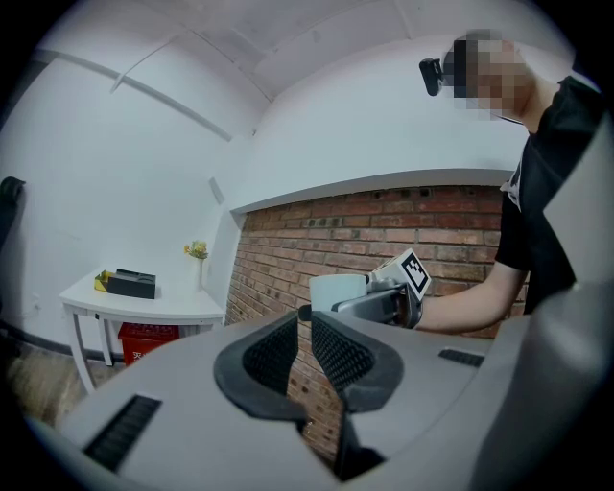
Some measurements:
Out of the surface at (x=181, y=222) and the surface at (x=309, y=140), which one is the farther away?

the surface at (x=181, y=222)

Please compute the straight-line distance between the surface at (x=383, y=139) and the surface at (x=331, y=148).

234mm

Can you tell how far the surface at (x=271, y=343) is from the camera?

75mm

Along the viewing direction, how far away is the surface at (x=383, y=139)?

457mm

Let me know the depth of the surface at (x=313, y=162).

636mm

What distance separates the surface at (x=250, y=239) from the camera?

1015mm

In this picture, how far from the camera is the surface at (x=331, y=148)?

594mm

